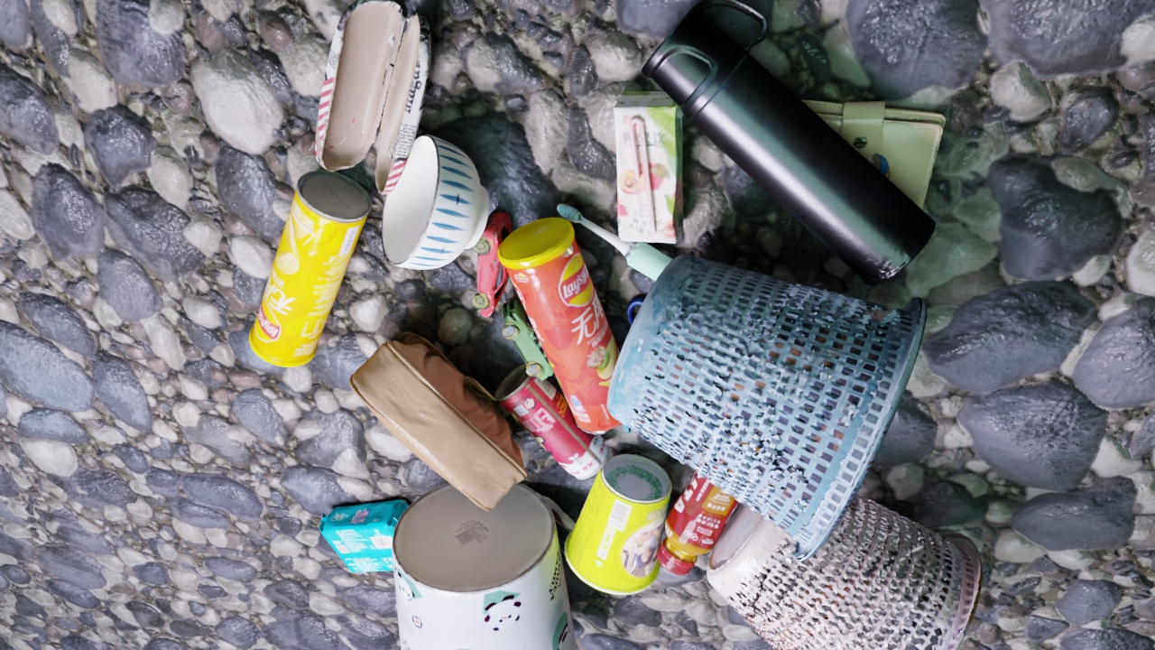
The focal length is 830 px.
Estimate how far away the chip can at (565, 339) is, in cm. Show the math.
Opposite edges: (524, 224), (618, 425)
Actual size across the view ≈ 21.1 cm
Apparent size = √((618 - 524)² + (425 - 224)²) = 222 px
Distance from the camera = focal length · actual size / apparent size = 830 · 21.1 / 222 = 78.9 cm
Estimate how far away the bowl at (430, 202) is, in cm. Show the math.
Opposite edges: (426, 135), (426, 270)
Actual size across the view ≈ 12.0 cm
Apparent size = 270 - 135 = 135 px
Distance from the camera = focal length · actual size / apparent size = 830 · 12.0 / 135 = 73.8 cm
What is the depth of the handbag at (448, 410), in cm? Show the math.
Opposite edges: (378, 348), (521, 481)
Actual size across the view ≈ 20.5 cm
Apparent size = √((521 - 378)² + (481 - 348)²) = 195 px
Distance from the camera = focal length · actual size / apparent size = 830 · 20.5 / 195 = 87.3 cm
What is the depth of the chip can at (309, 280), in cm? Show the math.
Opposite edges: (340, 174), (280, 367)
Actual size across the view ≈ 20.2 cm
Apparent size = √((340 - 280)² + (367 - 174)²) = 202 px
Distance from the camera = focal length · actual size / apparent size = 830 · 20.2 / 202 = 83.0 cm
